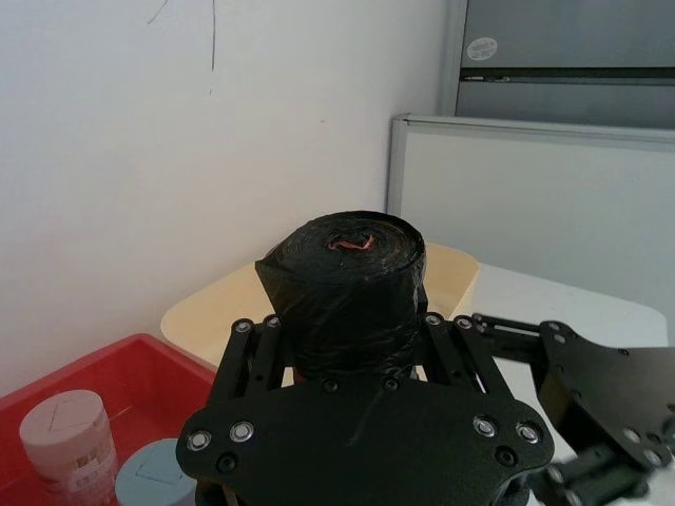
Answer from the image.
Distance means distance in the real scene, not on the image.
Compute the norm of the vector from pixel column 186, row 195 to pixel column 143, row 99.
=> 11.1 centimetres.
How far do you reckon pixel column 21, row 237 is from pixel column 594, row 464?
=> 42.2 centimetres.
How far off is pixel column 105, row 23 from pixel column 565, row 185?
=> 71.4 centimetres.
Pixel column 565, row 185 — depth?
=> 72.7 centimetres.
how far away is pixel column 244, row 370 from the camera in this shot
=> 14.4 centimetres.
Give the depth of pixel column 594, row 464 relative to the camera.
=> 17.2 centimetres.
